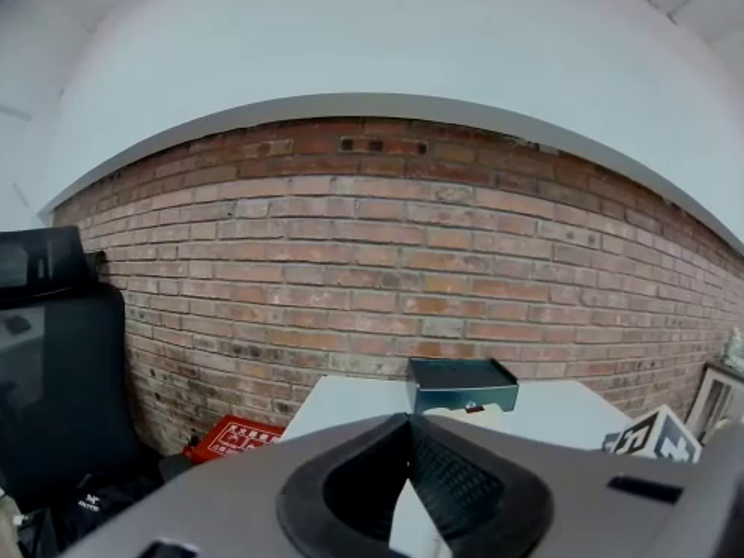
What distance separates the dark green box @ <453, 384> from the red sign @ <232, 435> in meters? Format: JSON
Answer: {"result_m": 0.70}
